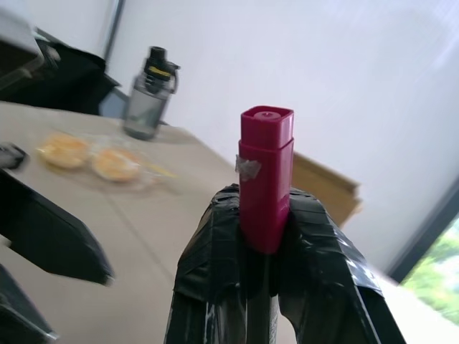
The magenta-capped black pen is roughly 0.5 inches across.
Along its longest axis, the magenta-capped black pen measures 1.3 inches.
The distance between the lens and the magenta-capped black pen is 2.4 inches.
